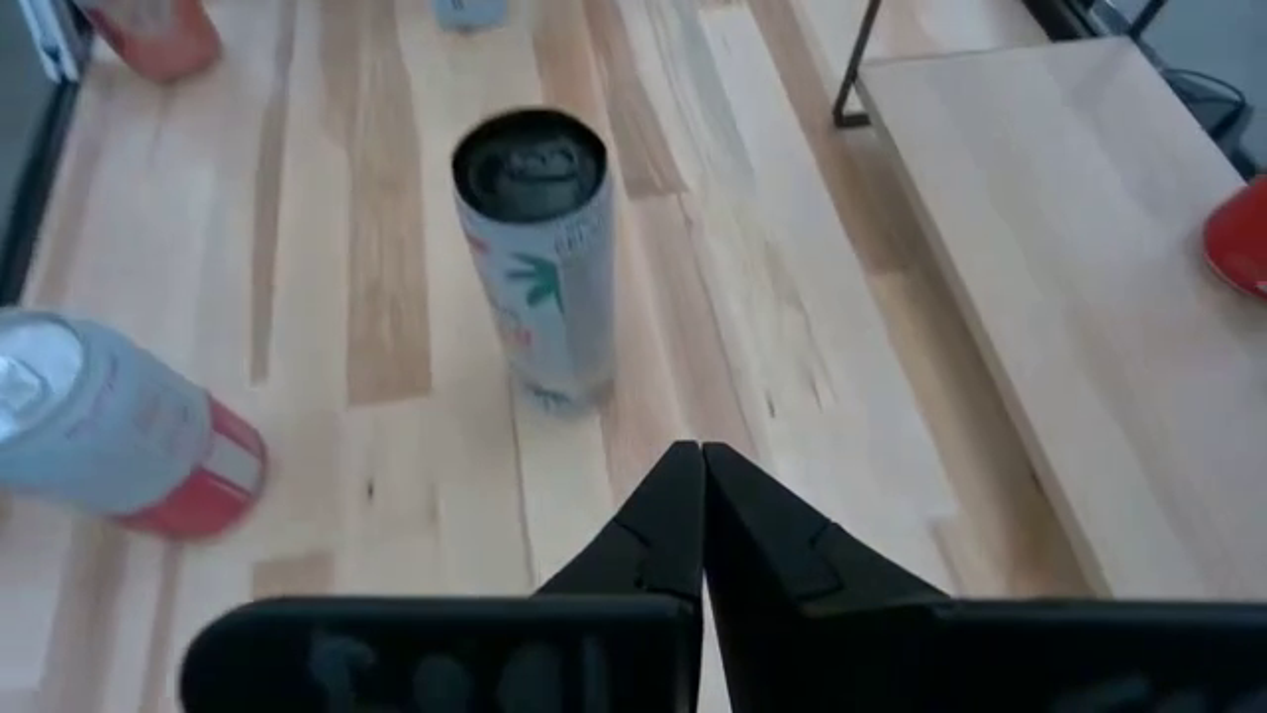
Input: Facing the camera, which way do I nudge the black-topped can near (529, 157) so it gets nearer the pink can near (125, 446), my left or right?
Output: right
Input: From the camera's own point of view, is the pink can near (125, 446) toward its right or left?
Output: left
